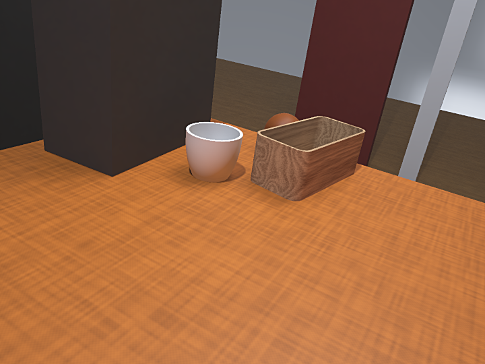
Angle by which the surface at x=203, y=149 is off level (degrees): 87°
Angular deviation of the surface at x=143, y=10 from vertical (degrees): 0°
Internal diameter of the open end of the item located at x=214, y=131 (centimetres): 5.8 cm
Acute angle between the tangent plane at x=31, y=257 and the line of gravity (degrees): 90°
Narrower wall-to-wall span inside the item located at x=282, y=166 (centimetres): 6.6 cm
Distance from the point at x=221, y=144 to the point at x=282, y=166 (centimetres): 6.9 cm
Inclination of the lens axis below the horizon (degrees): 25°
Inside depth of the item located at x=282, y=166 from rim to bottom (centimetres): 5.6 cm
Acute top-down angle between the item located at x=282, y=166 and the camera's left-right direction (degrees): 49°
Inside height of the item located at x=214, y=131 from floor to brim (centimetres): 4.8 cm
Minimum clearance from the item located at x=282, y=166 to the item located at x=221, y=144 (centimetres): 1.6 cm
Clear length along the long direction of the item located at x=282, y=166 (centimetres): 14.2 cm
